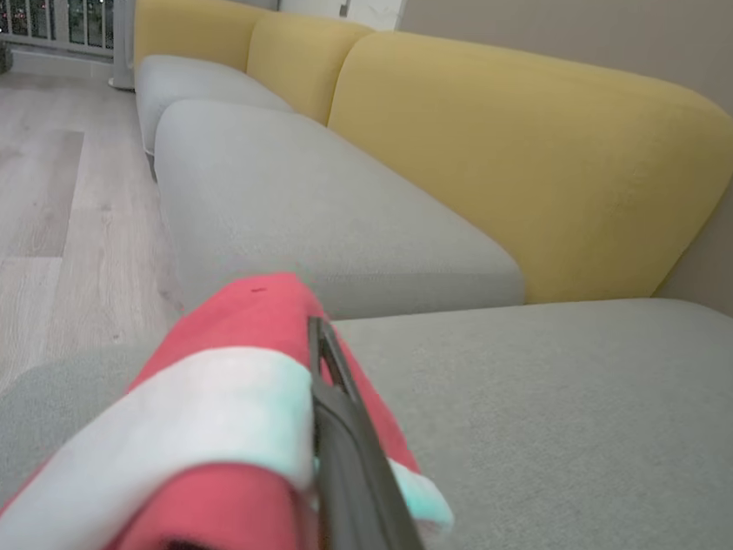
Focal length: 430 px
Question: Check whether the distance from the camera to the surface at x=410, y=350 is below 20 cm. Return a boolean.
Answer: False

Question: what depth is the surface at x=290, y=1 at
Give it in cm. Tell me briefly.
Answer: Looks like 265 cm.

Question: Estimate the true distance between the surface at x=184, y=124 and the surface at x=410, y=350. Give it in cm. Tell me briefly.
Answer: 97 cm or so.

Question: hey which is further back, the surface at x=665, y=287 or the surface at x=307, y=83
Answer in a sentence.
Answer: The surface at x=307, y=83 is more distant.

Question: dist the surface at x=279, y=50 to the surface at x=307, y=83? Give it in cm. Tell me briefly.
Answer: Looks like 43 cm.

